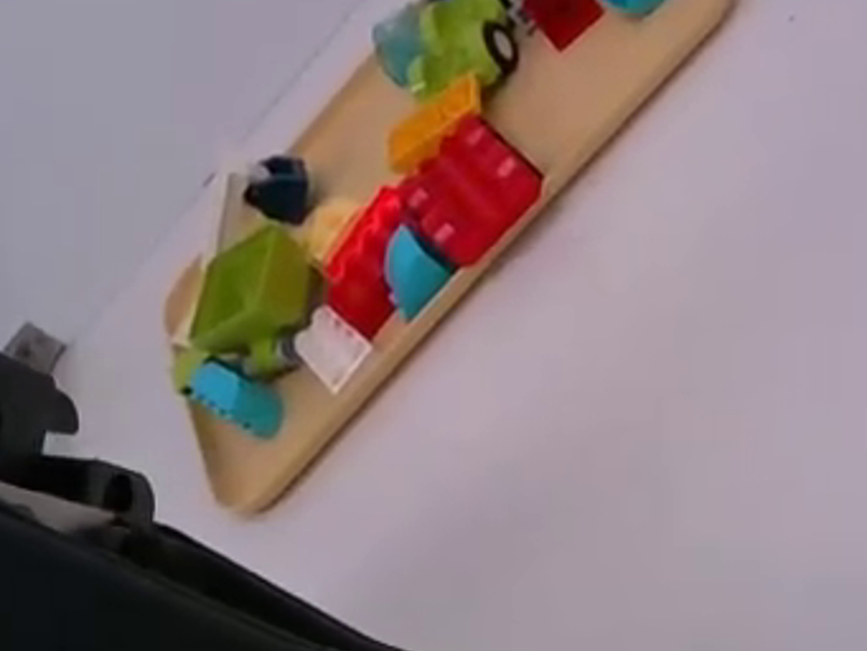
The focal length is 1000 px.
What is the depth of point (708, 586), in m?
0.334
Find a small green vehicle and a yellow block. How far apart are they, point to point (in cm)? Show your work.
Small green vehicle: pixel (453, 34), depth ≈ 57.9 cm
Yellow block: pixel (413, 141), depth ≈ 54.9 cm
Offset in the image plane ≈ 7.4 cm
Depth offset = 57.9 - 54.9 = 3.0 cm
Total distance = √(offset in the image plane² + depth offset²) = √(7.4² + 3.0²) = 8.0 cm
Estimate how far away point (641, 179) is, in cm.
45.4
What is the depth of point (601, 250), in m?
0.449
